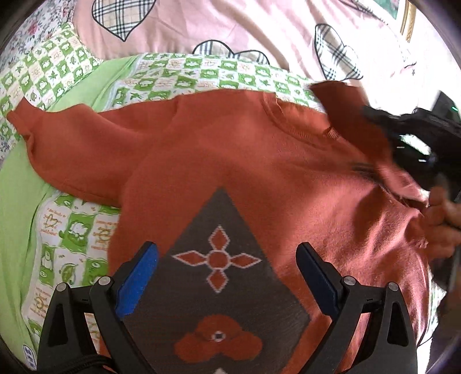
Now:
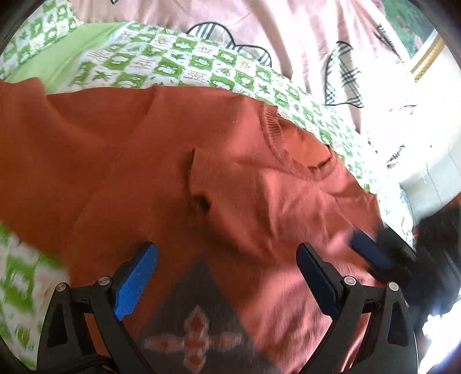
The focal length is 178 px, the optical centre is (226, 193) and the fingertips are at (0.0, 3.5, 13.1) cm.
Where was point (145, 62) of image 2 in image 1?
[166, 82]
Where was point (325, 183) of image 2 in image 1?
[334, 145]
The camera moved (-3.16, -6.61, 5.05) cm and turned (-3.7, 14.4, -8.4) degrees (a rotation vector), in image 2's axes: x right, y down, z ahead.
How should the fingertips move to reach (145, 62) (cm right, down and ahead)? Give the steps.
In image 1: (166, 82)
Lens distortion: too large to triangulate
Estimated depth ~ 19.0 cm
Right of the camera ~ -12.1 cm
Down from the camera ~ -19.4 cm
Offset = (right, down, depth) - fingertips = (-12.1, -19.4, 19.0) - (0.0, 3.5, 13.1) = (-12.1, -22.9, 5.9) cm
Would the fingertips close on that exact spot? no
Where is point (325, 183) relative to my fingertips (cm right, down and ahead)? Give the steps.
In image 1: (334, 145)
Lens distortion: too large to triangulate
Estimated depth ~ 28.5 cm
Right of the camera ~ 17.8 cm
Down from the camera ~ -1.8 cm
Offset = (right, down, depth) - fingertips = (17.8, -1.8, 28.5) - (0.0, 3.5, 13.1) = (17.8, -5.3, 15.4) cm
Would the fingertips close on that exact spot? no
